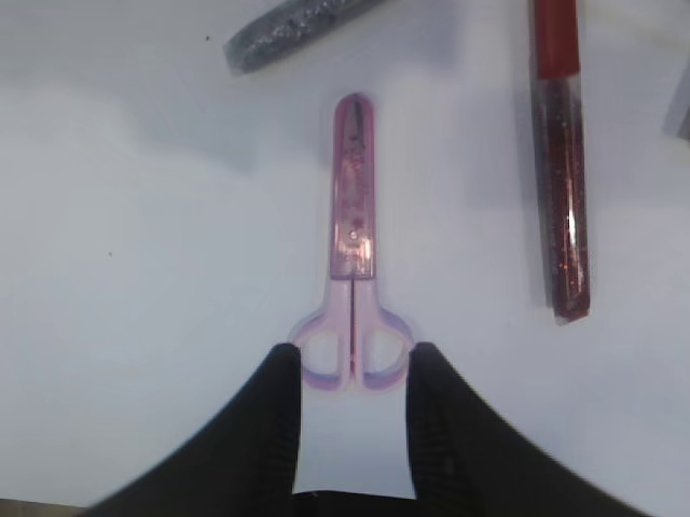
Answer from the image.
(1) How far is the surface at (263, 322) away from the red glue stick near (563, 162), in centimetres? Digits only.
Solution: 13
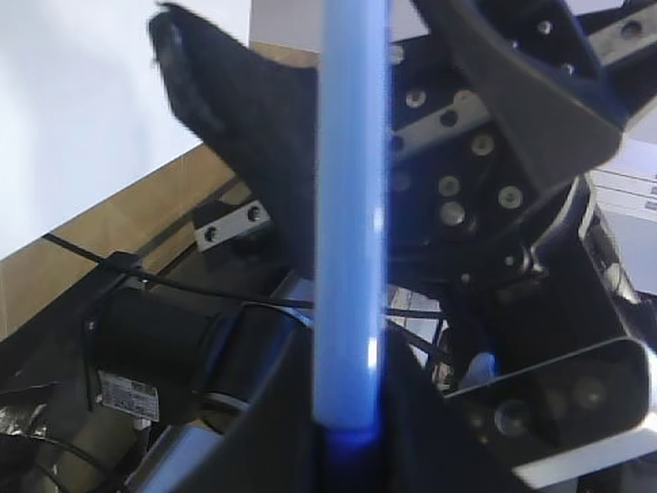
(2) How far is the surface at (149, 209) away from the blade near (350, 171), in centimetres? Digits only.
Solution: 207
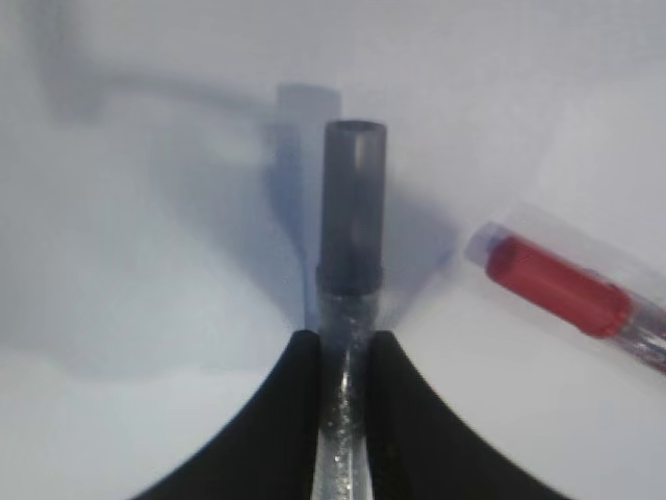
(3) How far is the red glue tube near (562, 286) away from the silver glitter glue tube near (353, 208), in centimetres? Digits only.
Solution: 5
